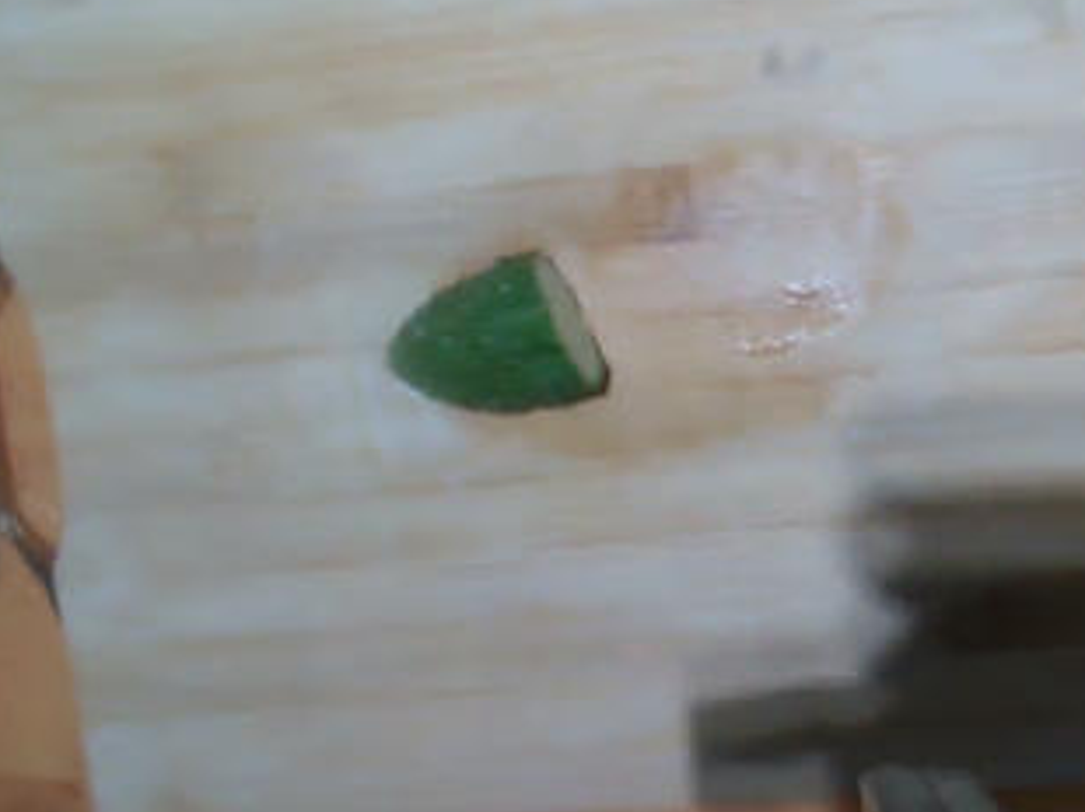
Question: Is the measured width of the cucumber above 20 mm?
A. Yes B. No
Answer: A

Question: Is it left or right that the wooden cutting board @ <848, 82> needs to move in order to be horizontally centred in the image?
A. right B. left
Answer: B

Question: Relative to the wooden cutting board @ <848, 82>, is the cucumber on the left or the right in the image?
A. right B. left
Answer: B

